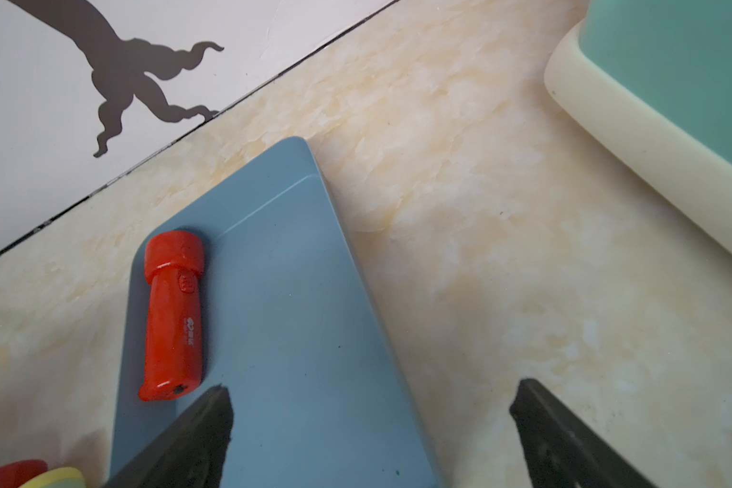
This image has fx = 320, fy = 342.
- If the end effector wanted to touch the slate-blue tray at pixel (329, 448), how should it shift along each of its own axes (millimetres)? Reply in plain English.
- To get to the slate-blue tray: 28 millimetres left, 107 millimetres down and 51 millimetres forward.
- Is the gripper more to the left than the red flashlight at pixel (173, 260) is? True or false?
- false
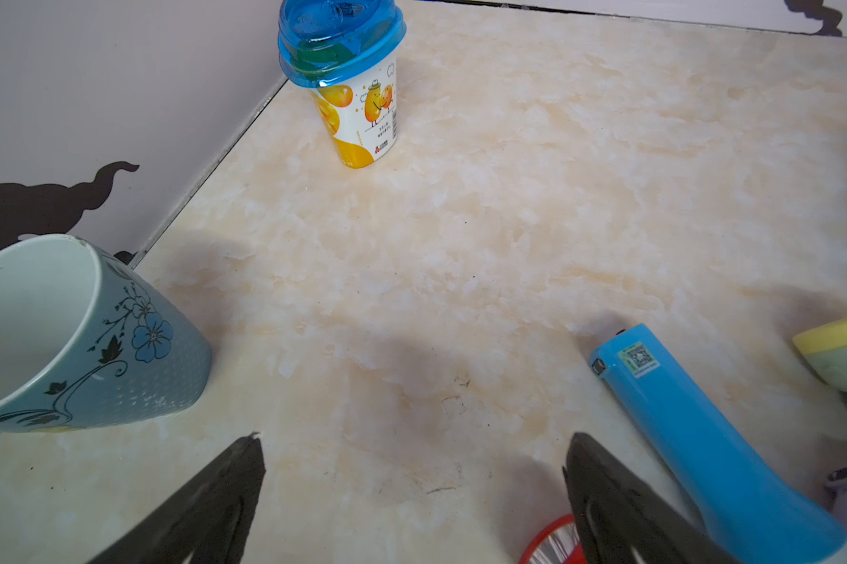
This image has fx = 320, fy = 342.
- If the end effector wanted to touch the blue-lidded cup at pixel (339, 40), how should it shift along each of its own axes (millimetres)? Reply in plain English.
- To get to the blue-lidded cup at pixel (339, 40): 46 millimetres left, 123 millimetres up and 197 millimetres forward.
- Is the gripper more to the left than the glazed mug at pixel (71, 349) is? True or false?
- false
